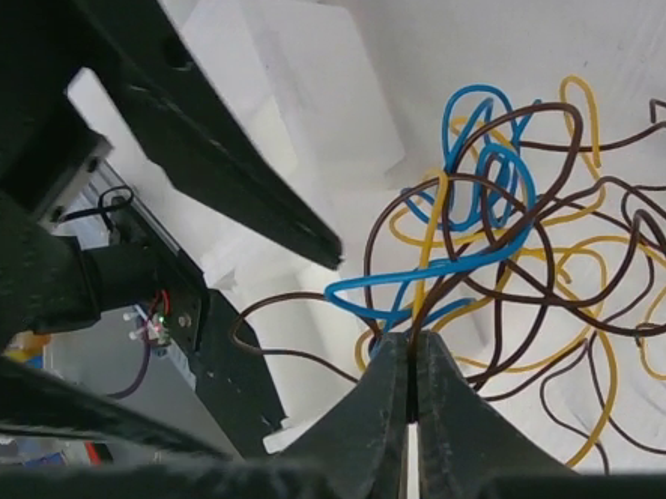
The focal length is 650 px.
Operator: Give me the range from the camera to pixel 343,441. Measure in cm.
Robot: About 8.4 cm from the camera.
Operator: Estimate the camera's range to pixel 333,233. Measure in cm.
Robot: 20.7 cm.
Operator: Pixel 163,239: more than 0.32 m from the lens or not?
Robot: Yes.
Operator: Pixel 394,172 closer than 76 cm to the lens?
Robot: Yes.
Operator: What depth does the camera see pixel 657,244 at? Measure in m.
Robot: The depth is 0.269 m.
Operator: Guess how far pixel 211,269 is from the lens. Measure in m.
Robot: Maybe 0.420 m.
